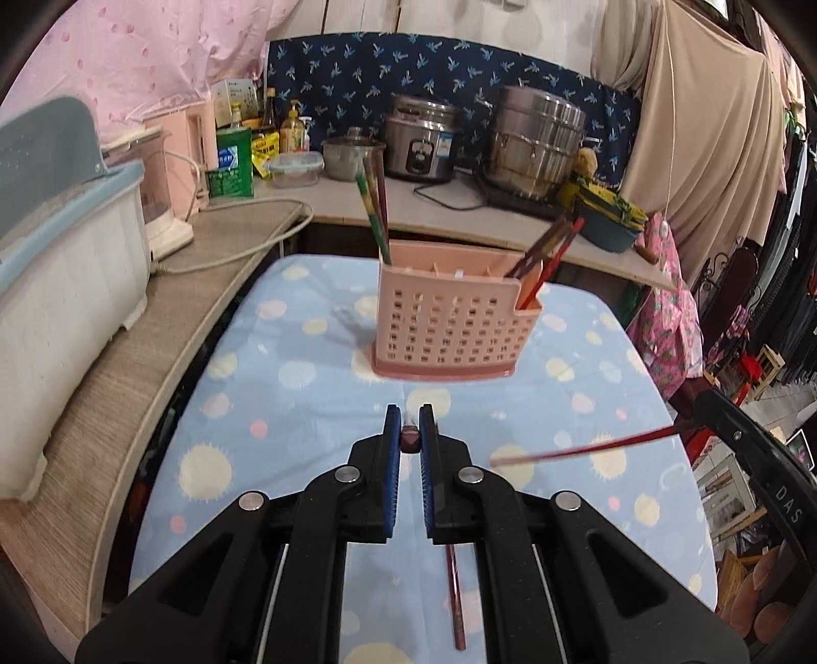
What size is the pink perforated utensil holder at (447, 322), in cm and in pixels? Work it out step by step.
Real span: about 16.0 cm
Opposite edges: (451, 380), (465, 246)
Span in pixels = sqrt((465 - 451)^2 + (380 - 246)^2) = 135 px
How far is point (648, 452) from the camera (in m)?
0.314
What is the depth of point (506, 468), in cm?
29.7
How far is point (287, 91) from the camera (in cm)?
87.0
